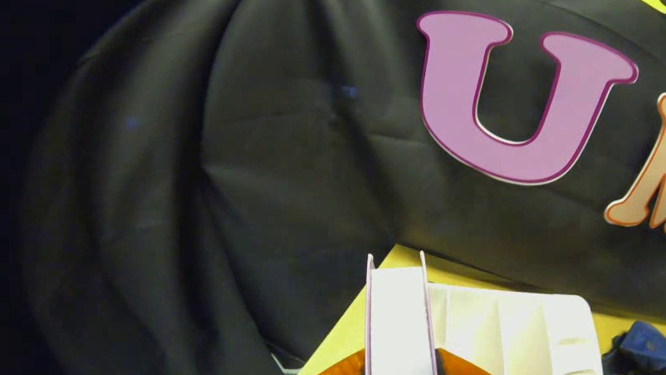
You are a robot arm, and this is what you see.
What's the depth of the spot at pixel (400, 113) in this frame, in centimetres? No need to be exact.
Maybe 44 cm.
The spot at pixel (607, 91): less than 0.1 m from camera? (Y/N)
N
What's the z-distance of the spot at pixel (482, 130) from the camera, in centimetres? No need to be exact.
36 cm, roughly.
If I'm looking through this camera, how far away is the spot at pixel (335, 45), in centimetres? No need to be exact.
I'd estimate 41 cm.
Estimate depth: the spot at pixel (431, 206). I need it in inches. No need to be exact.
The depth is 20 in.
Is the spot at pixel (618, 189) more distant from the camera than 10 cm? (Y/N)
Y
